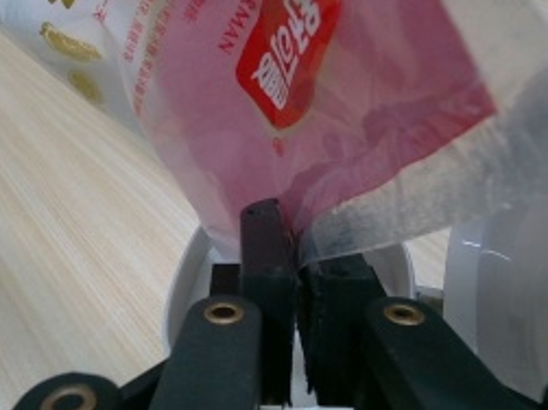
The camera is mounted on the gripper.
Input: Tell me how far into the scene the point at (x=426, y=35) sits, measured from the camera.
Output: 68 mm.
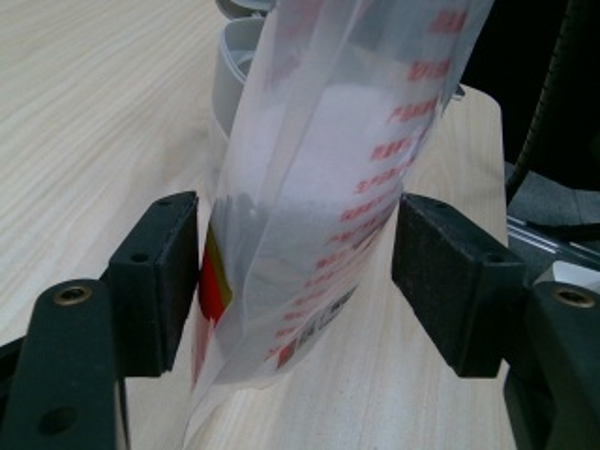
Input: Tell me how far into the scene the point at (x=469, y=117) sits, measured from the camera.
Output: 426 mm.
